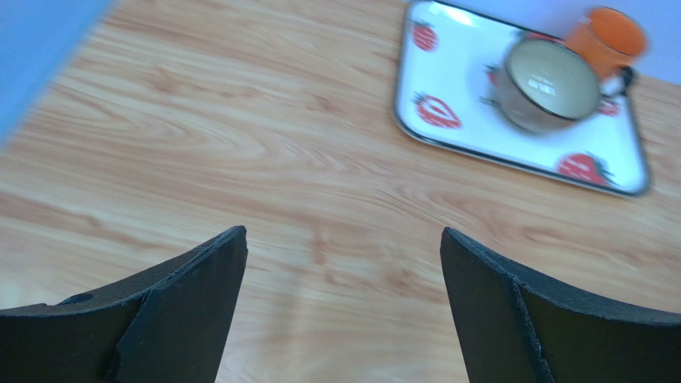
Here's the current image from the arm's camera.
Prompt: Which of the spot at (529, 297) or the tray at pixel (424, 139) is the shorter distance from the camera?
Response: The spot at (529, 297)

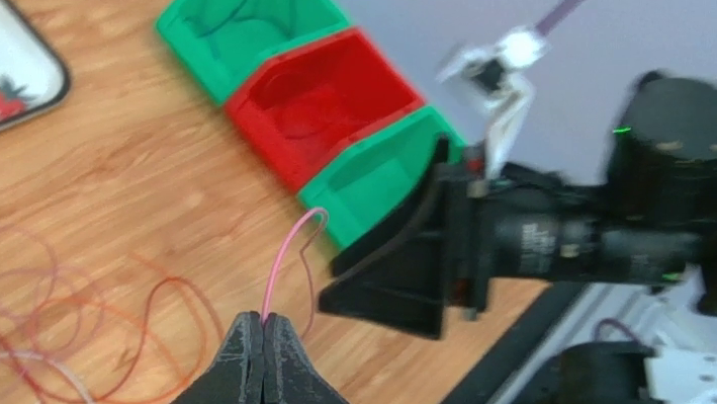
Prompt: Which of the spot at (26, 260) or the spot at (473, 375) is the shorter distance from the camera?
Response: The spot at (26, 260)

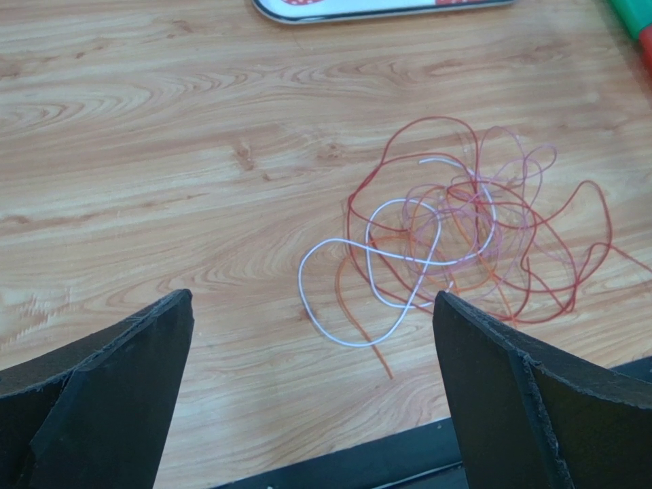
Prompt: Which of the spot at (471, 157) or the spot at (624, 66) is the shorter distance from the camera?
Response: The spot at (471, 157)

